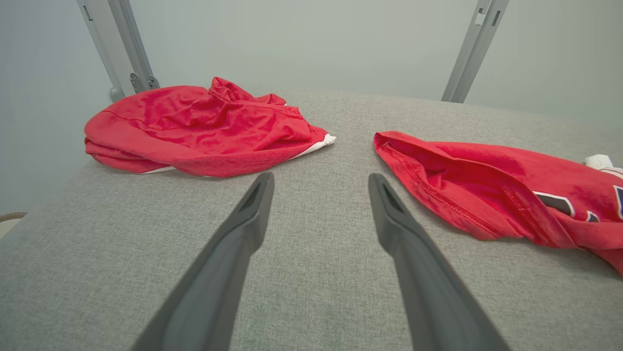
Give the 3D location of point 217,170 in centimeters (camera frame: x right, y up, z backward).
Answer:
(-9.4, -0.4, -23.8)

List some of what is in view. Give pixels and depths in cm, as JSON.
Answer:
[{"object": "stitched hem", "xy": [428, 194], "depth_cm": 21.4}]

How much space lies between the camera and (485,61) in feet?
2.136

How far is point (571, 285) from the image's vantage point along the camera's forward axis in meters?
0.175

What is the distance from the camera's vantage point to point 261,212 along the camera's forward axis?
0.082 meters

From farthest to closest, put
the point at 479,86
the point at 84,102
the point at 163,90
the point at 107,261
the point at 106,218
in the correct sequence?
the point at 479,86
the point at 84,102
the point at 163,90
the point at 106,218
the point at 107,261

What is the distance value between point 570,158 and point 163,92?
55.4 centimetres

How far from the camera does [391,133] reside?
27.3 cm

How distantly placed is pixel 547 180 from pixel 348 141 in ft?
0.640

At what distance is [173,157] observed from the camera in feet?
0.759

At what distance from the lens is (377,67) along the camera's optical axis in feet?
2.284

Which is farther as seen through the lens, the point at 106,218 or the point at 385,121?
the point at 385,121

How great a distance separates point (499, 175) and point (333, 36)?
1.980 ft

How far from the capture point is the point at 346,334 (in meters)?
0.156

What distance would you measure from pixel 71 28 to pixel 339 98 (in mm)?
691

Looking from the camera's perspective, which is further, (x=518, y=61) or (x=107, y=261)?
(x=518, y=61)

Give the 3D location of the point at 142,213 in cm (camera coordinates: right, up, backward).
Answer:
(-15.5, -4.3, -21.6)

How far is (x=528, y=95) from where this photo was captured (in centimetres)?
68.4
